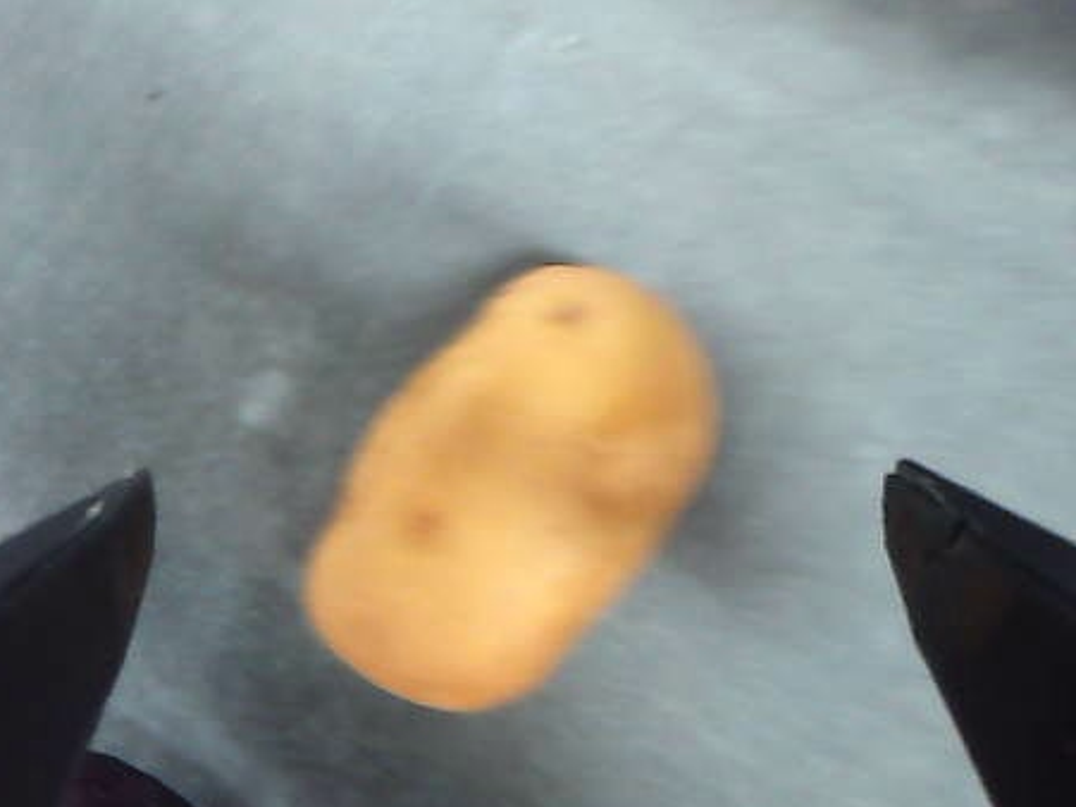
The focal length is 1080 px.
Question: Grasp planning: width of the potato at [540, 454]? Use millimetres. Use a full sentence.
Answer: Width-wise, the potato at [540, 454] comes in at 59 mm.

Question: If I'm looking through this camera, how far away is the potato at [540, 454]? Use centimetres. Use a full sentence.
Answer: The range from the camera to the potato at [540, 454] is 20.5 cm.

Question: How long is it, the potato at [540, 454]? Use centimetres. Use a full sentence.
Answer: Measured end to end, the potato at [540, 454] is approximately 9.8 cm.

